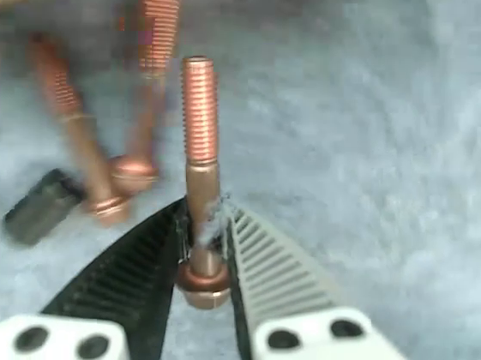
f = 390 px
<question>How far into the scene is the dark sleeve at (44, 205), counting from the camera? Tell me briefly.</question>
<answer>The distance between the lens and the dark sleeve at (44, 205) is 0.151m.</answer>
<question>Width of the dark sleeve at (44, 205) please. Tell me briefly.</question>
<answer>For the dark sleeve at (44, 205), the width is 0.017m.</answer>
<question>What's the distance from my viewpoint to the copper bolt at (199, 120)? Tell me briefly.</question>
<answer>The z-distance from the camera to the copper bolt at (199, 120) is 0.109m.</answer>
